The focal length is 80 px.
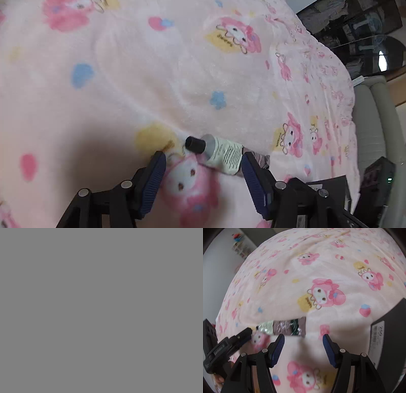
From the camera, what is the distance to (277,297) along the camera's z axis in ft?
0.639

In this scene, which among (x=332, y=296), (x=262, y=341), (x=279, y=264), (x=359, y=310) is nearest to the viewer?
(x=359, y=310)

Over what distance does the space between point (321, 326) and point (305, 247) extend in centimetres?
32.0

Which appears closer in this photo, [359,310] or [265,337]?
[359,310]

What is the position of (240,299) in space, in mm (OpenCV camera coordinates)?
(-316, -76, 290)

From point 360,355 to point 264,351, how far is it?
0.363ft

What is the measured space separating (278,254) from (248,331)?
1.286ft

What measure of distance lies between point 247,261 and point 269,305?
0.770 metres

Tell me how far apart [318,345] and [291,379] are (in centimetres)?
10.2

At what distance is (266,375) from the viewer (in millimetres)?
46

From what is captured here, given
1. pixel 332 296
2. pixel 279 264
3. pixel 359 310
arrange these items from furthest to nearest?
pixel 279 264 → pixel 332 296 → pixel 359 310

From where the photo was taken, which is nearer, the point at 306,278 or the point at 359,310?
the point at 359,310

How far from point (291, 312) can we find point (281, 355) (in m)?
0.100

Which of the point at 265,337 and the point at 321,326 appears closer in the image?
the point at 321,326

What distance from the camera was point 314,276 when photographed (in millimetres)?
180

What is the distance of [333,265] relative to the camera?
0.561ft

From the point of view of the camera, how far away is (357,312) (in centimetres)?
12.5

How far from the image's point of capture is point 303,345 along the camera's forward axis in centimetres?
14.6

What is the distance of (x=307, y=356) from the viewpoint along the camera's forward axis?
0.446ft

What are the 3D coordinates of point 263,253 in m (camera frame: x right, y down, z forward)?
(-0.302, -0.461, 0.402)

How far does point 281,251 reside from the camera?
12.09 inches

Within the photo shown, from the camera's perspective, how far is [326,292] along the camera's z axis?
157 mm

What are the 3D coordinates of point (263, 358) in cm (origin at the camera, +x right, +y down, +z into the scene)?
(-4.3, 4.7, 6.6)
